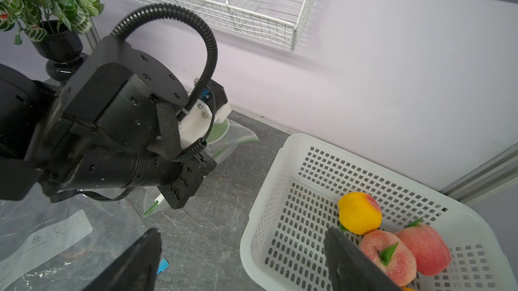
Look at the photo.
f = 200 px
The separation between the fingertips and the yellow peach at 359,213 measures thirty-four centimetres.
